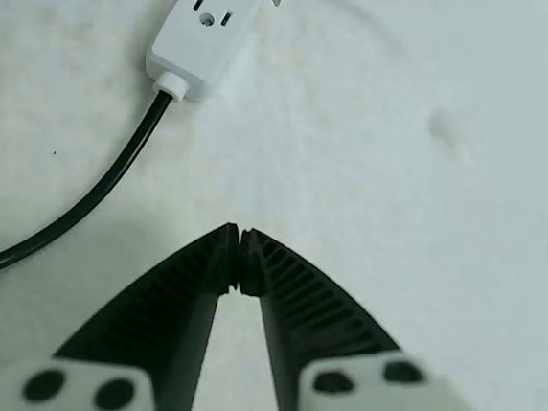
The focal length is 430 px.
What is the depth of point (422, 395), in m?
0.072
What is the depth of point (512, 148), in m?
0.216
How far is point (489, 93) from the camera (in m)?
0.222
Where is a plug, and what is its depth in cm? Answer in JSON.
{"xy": [204, 28], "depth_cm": 16.2}
